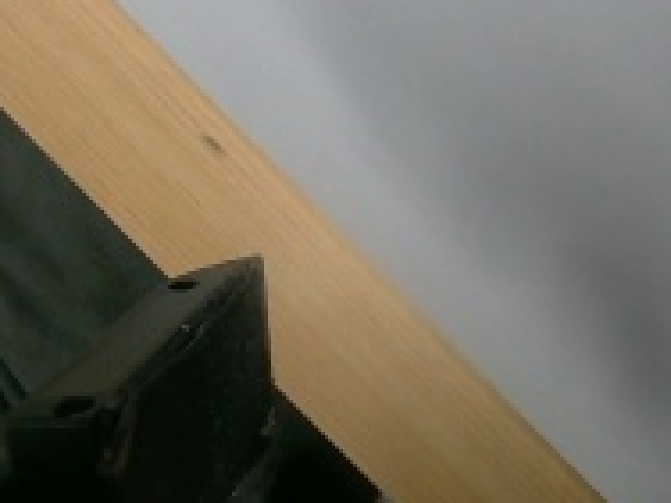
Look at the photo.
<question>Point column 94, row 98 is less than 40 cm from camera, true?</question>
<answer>Yes</answer>
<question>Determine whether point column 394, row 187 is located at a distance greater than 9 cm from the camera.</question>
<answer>Yes</answer>
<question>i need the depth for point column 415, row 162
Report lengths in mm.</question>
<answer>152 mm from the camera.</answer>
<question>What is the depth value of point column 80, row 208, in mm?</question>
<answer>215 mm.</answer>
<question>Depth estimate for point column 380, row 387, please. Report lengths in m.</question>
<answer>0.177 m from the camera.</answer>
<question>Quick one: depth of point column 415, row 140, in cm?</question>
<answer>Point column 415, row 140 sits about 15.1 cm away.</answer>
